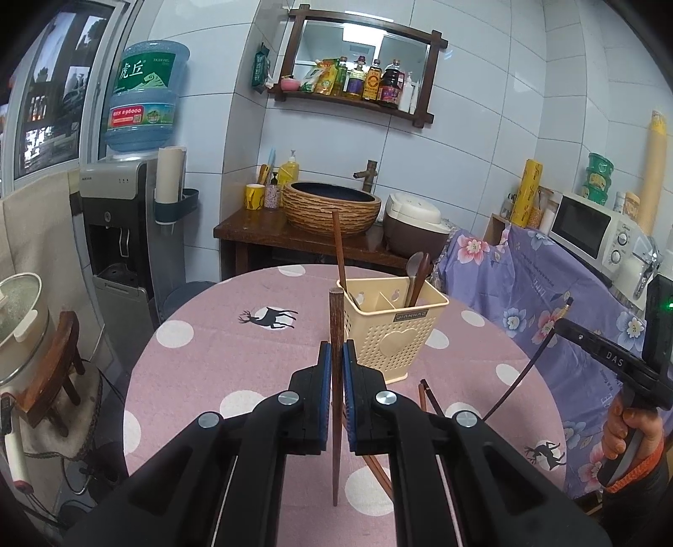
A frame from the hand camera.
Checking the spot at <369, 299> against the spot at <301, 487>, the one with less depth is the spot at <301, 487>.
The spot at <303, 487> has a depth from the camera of 8 inches.
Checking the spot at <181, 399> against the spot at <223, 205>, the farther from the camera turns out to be the spot at <223, 205>.
